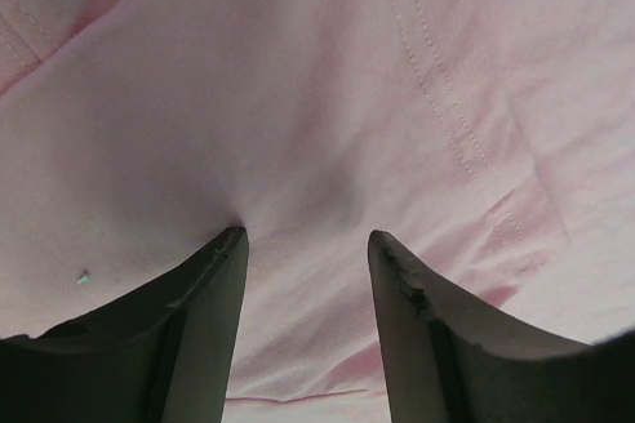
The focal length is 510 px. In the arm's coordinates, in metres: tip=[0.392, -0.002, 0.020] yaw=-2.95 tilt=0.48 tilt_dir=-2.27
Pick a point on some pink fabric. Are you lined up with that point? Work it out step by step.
Pink fabric: at (456, 57)
Going straight down, the gripper lands at: (294, 224)
Error right in the picture ≈ 0.050 m
Error up in the picture ≈ 0.047 m
Picture right, in the arm's axes = (cos(yaw), sin(yaw)) = (cos(-2.95), sin(-2.95)) = (-0.982, -0.190)
Picture up, in the arm's axes = (-sin(yaw), cos(yaw)) = (0.190, -0.982)
Move = error right · picture right + error up · picture up = 0.050 · (-0.982, -0.190) + 0.047 · (0.190, -0.982) = (-0.040, -0.056) m
New position = tip + move = (0.392, -0.002) + (-0.040, -0.056) = (0.352, -0.058) m
Distance to move = √((-0.040)² + (-0.056)²) = 0.069 m
Lined up (within 0.02 m)? 0.069 ≥ 0.02, so no
